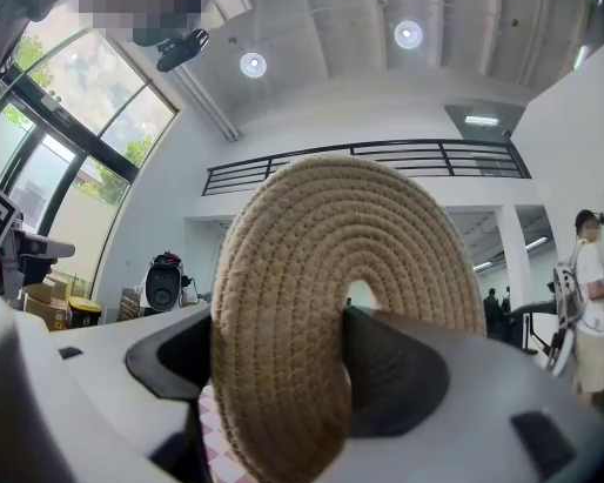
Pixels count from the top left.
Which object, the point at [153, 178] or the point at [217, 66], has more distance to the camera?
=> the point at [217, 66]
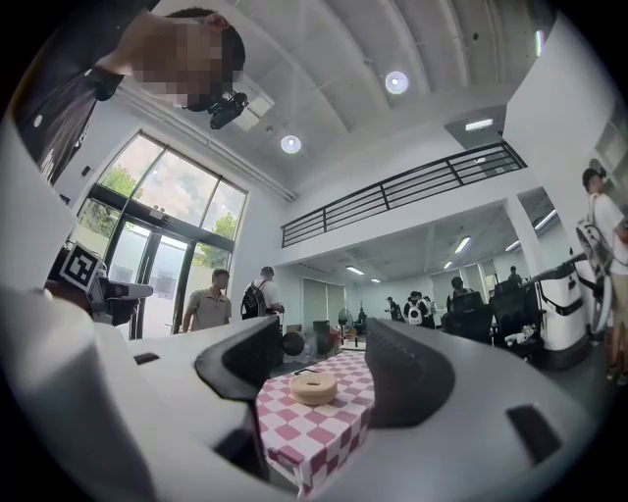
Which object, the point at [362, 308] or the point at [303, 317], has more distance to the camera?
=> the point at [362, 308]
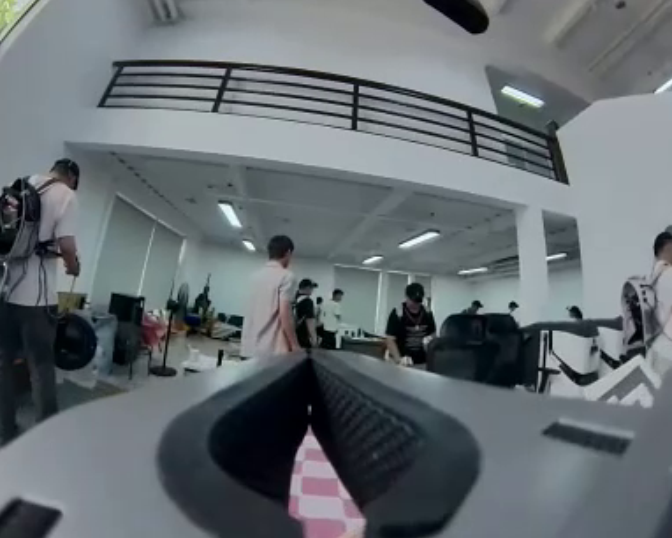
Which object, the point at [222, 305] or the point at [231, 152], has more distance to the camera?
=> the point at [222, 305]
